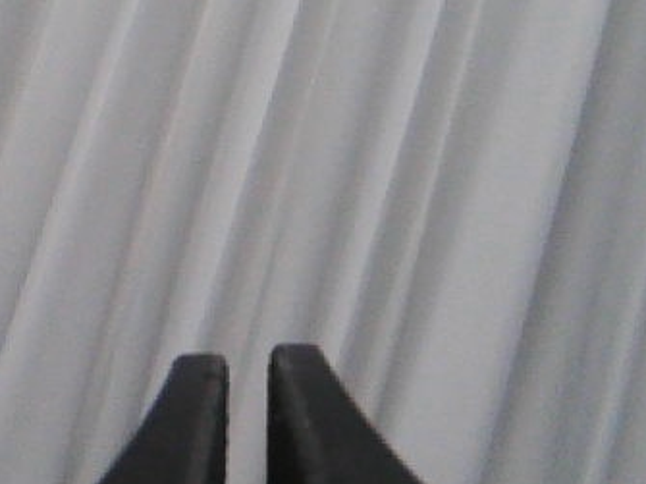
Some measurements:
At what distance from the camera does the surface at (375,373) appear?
88.2 centimeters
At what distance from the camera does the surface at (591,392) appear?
92.8 centimeters
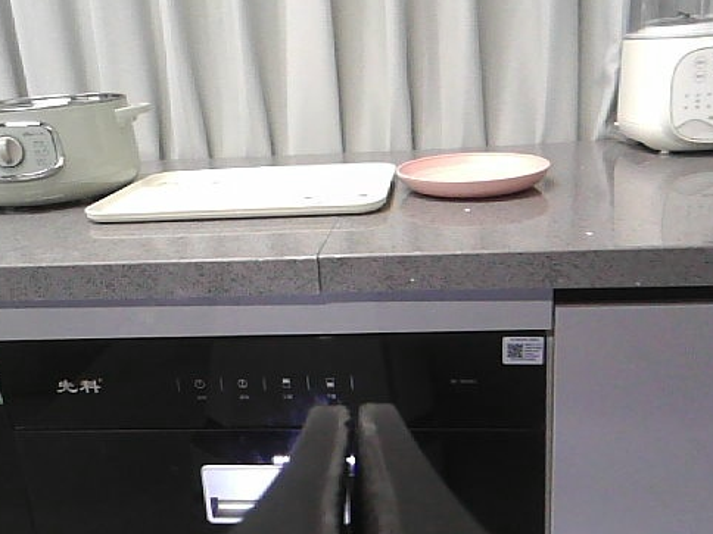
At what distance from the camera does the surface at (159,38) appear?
131.9 centimeters
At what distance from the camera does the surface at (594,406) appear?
76.8 centimeters
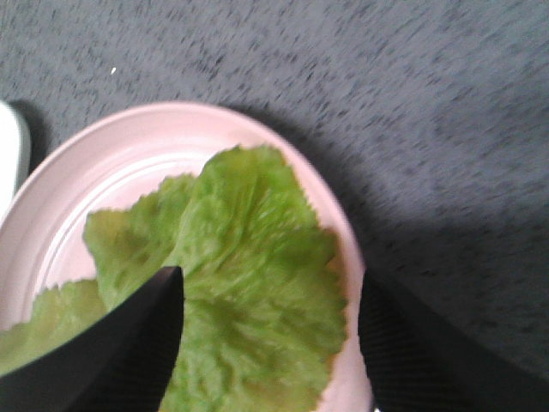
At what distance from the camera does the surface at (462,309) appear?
16.3 centimeters
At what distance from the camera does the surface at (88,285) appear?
20.1 centimeters
